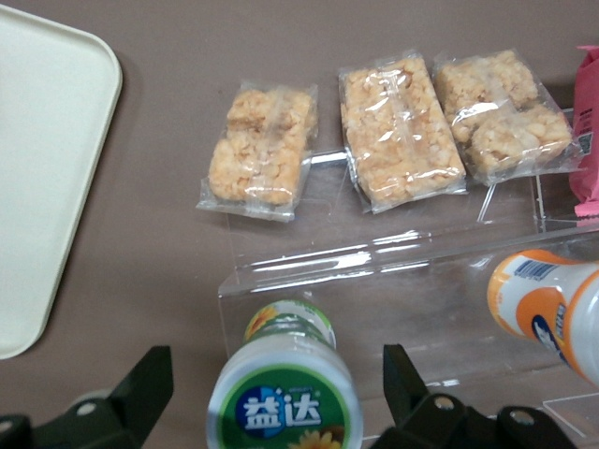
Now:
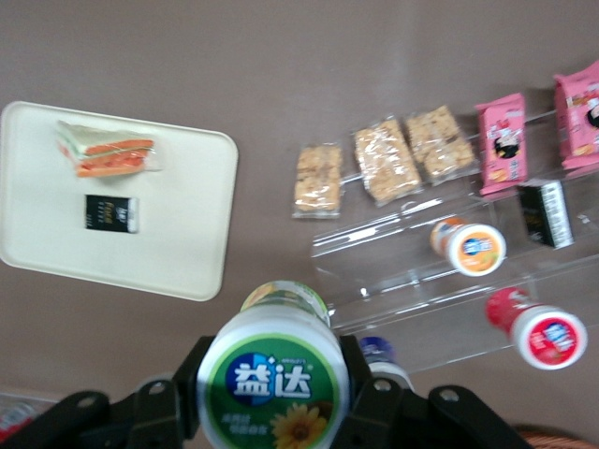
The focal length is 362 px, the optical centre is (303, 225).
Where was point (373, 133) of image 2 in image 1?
[380, 77]
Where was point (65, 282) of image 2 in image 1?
out of view
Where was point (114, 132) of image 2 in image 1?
out of view
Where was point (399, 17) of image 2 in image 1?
out of view
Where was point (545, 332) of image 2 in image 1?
out of view
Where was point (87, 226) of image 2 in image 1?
out of view
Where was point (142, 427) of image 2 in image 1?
on the gripper
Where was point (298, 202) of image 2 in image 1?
[214, 179]
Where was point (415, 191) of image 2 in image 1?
[450, 190]
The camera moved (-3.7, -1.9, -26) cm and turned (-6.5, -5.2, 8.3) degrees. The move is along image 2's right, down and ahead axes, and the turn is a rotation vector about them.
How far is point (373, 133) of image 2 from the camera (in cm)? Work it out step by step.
Match in image 1: (380, 77)
Lens distortion: small
Without the rotation = (380, 77) rotated by (6.5, 5.2, -8.3) degrees = (393, 10)
Shift in y = 10 − 133 = -123 px
Pixels from centre = 10 − 225 = -215 px
Depth = (focal length × move down − pixels from centre × move ahead) / shift = (362 × (-1.9) − (-215) × (-26)) / (-123) = (-687.8 − 5590) / (-123) = -6277.8 / (-123) = 51.0 cm
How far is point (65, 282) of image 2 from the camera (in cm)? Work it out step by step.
Match in image 1: out of view, so can't triangulate
Depth by eye ≈ 59.7 cm
